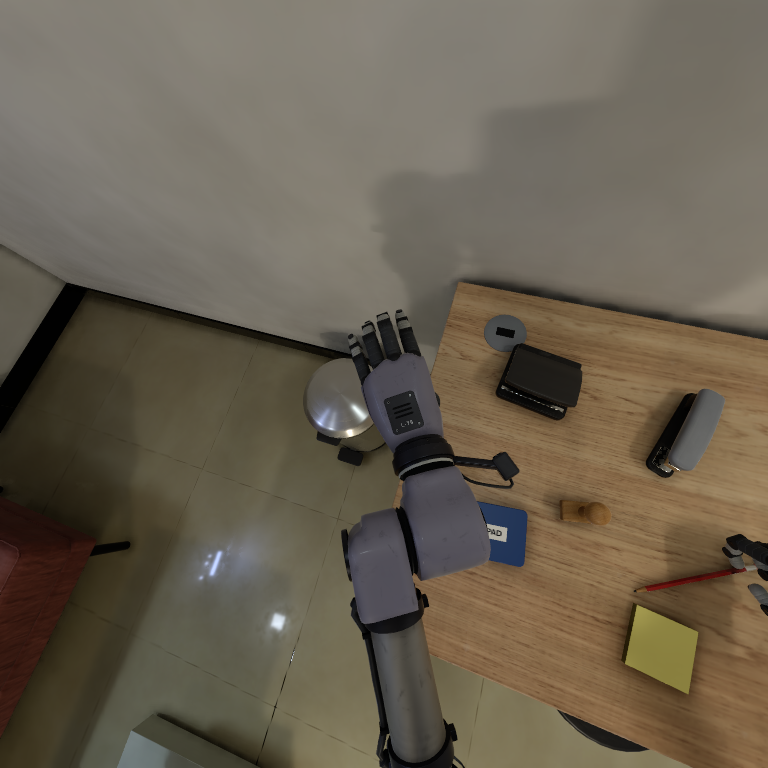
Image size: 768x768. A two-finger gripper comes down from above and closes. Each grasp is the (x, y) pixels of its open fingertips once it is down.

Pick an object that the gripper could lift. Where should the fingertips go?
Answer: [[622, 628], [695, 662]]

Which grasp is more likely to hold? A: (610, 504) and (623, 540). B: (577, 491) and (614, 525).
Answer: B

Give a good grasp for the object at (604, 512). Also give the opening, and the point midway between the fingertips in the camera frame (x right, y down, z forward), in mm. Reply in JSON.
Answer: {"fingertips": [[590, 494], [593, 532]], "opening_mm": 51, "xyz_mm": [294, 182, 492]}

